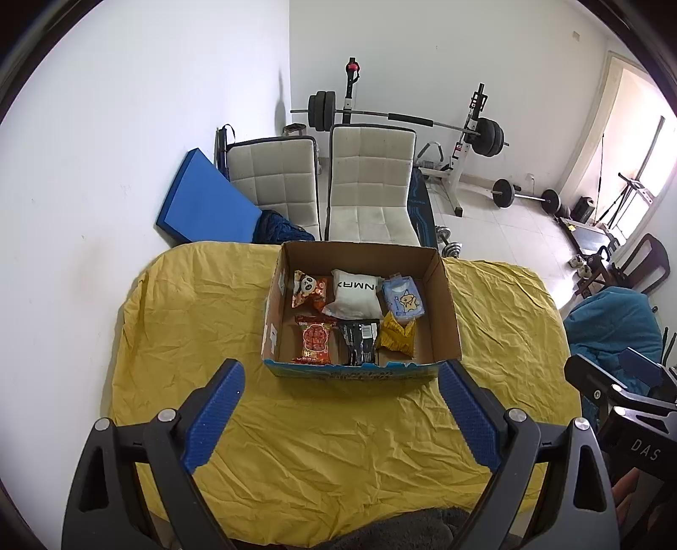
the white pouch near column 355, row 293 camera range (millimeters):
514
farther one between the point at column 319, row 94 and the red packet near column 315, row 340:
point at column 319, row 94
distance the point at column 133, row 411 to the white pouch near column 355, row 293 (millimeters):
549
